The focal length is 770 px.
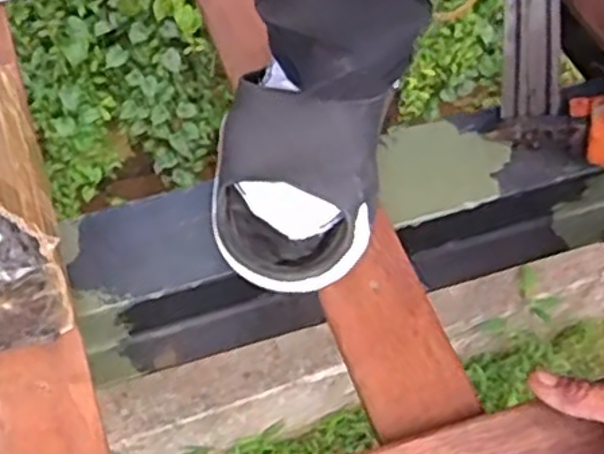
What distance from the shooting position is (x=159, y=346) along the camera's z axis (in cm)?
64.6

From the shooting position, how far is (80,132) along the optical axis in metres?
2.644

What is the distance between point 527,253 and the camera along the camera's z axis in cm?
72.4

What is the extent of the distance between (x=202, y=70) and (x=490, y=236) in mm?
2323

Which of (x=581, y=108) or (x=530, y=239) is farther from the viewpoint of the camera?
(x=530, y=239)

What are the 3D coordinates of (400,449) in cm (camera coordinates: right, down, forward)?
(5.2, 12.0, 44.0)

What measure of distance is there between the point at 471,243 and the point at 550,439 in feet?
0.951

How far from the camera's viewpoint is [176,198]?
0.550 metres

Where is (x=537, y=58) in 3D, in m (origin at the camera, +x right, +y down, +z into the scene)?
(0.178, -0.129, 0.609)

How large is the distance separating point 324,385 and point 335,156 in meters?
2.180

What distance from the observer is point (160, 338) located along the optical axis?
648mm

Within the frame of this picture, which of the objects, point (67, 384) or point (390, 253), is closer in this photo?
point (67, 384)

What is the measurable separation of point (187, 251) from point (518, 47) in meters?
0.305

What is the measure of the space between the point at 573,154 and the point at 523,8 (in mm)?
130

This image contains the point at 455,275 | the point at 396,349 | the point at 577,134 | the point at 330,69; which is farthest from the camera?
the point at 455,275

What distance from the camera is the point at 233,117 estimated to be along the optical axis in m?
0.524

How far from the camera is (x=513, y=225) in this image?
729 mm

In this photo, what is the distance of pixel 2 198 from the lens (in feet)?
1.157

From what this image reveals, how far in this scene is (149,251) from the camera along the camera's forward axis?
52.8 centimetres

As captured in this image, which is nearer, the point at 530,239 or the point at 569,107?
the point at 569,107

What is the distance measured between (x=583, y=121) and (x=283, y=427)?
2429 millimetres

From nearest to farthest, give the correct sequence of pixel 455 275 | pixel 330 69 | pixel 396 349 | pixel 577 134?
1. pixel 330 69
2. pixel 396 349
3. pixel 577 134
4. pixel 455 275

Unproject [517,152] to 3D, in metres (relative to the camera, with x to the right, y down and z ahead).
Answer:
(0.157, -0.056, 0.592)
